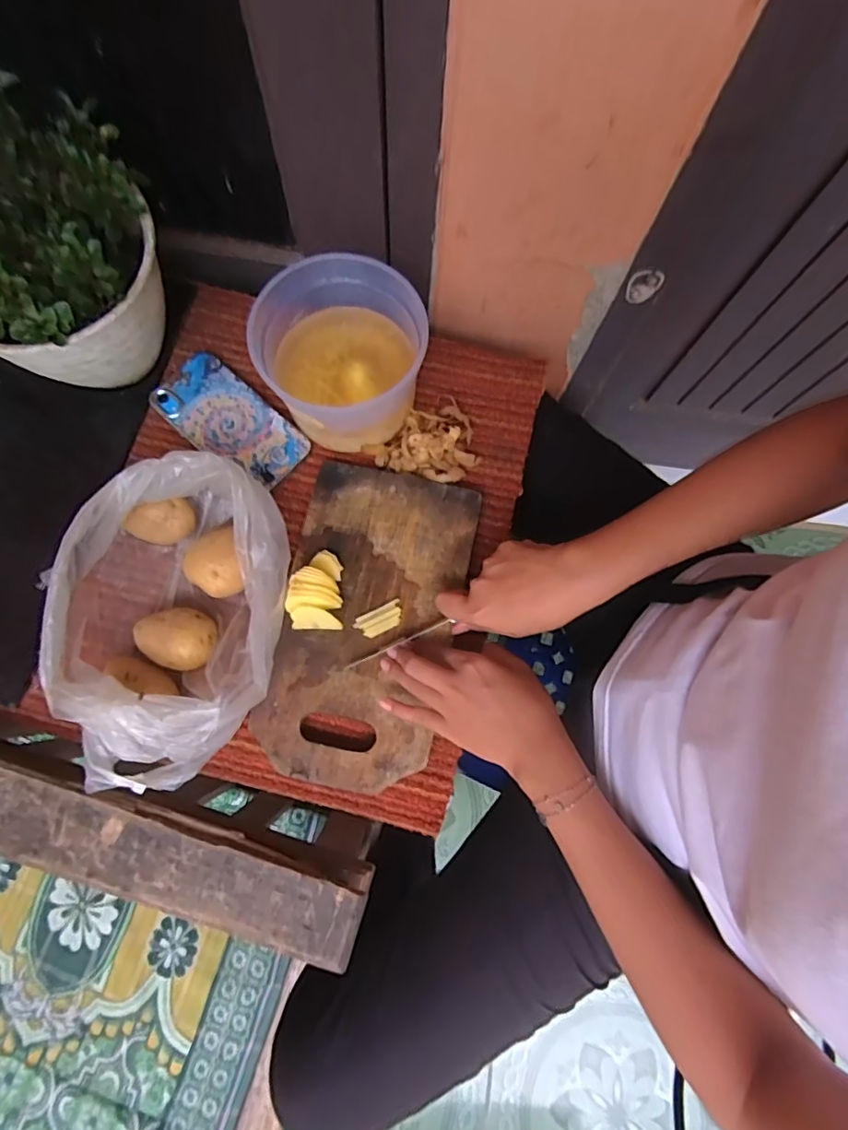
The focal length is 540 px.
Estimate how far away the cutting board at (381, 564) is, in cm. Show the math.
Opposite edges: (392, 471), (323, 787)
Physical size across the line of sight ≈ 28.1 cm
Size in pixels = √((392 - 323)² + (787 - 471)²) = 323 px
Depth = focal length · physical size / size in pixels = 540 · 28.1 / 323 = 47.0 cm
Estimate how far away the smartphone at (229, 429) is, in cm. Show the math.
Opposite edges: (176, 376), (287, 476)
Physical size across the line of sight ≈ 14.3 cm
Size in pixels = √((287 - 176)² + (476 - 376)²) = 149 px
Depth = focal length · physical size / size in pixels = 540 · 14.3 / 149 = 51.8 cm
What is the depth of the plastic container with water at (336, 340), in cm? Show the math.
Opposite edges: (336, 252), (336, 452)
Physical size across the line of sight ≈ 17.7 cm
Size in pixels = 452 - 252 = 200 px
Depth = focal length · physical size / size in pixels = 540 · 17.7 / 200 = 47.8 cm
